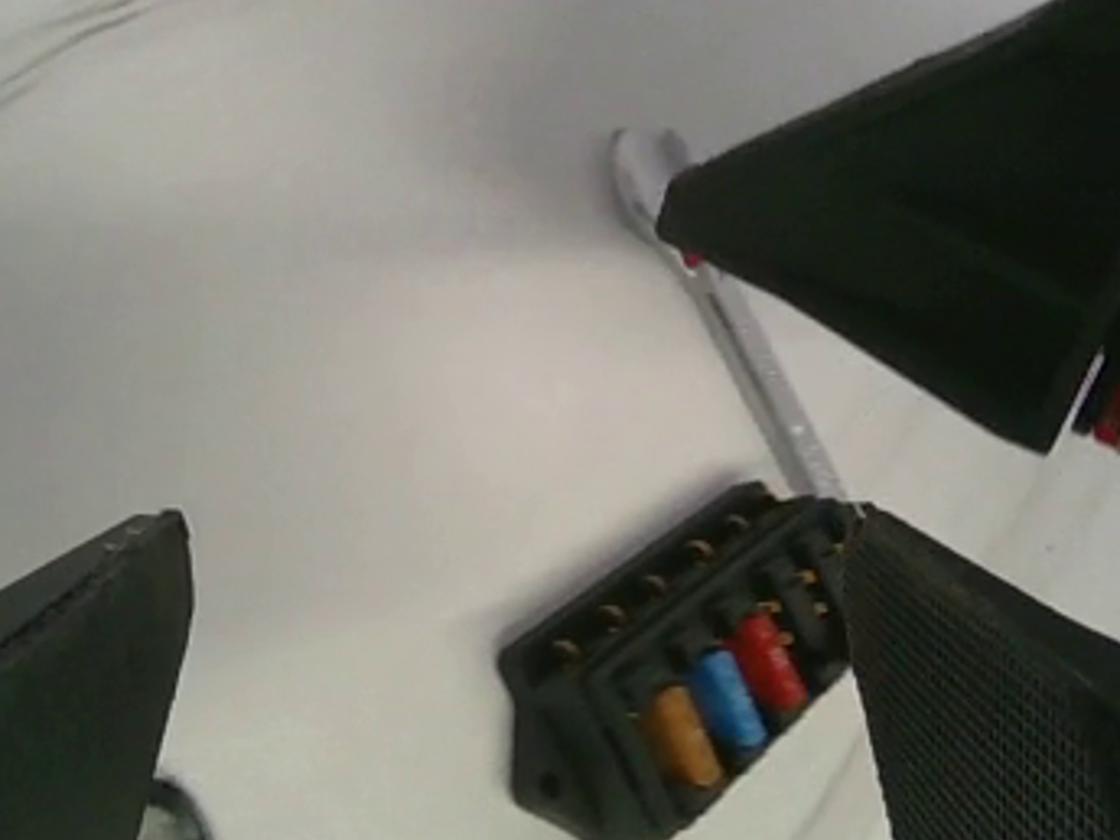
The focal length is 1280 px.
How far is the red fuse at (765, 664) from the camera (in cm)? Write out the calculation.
True size ≈ 2.2 cm
Endpoints: (743, 618), (791, 715)
Apparent size = √((791 - 743)² + (715 - 618)²) = 108 px
Distance = focal length × true size / apparent size = 1280 × 2.2 / 108 = 26.1 cm
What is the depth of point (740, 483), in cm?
32.1
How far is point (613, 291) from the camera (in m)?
0.319
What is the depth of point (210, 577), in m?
0.232
